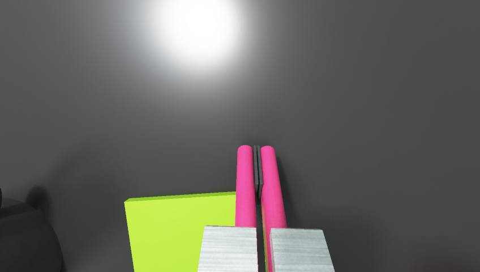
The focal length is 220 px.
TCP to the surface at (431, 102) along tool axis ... 0.9 inches
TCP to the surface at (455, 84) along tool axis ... 1.1 inches
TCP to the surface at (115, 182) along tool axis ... 0.2 inches
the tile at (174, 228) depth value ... 5.9 inches
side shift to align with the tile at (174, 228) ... left: 2.1 inches
